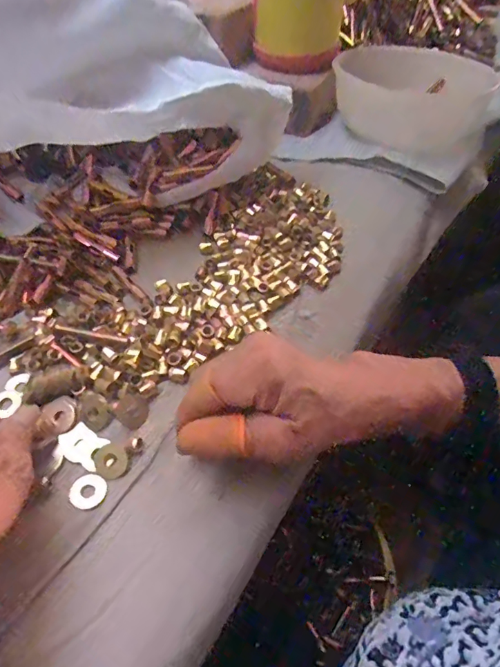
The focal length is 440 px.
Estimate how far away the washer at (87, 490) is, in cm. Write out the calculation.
Endpoints: (68, 492), (107, 492)
Physical span ≈ 2.3 cm
Span in pixels = 107 - 68 = 39 px
Distance = focal length · physical span / span in pixels = 440 · 2.3 / 39 = 25.9 cm
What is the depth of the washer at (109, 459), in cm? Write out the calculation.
Endpoints: (111, 443), (111, 480)
Physical span ≈ 2.3 cm
Span in pixels = 480 - 443 = 37 px
Distance = focal length · physical span / span in pixels = 440 · 2.3 / 37 = 27.4 cm
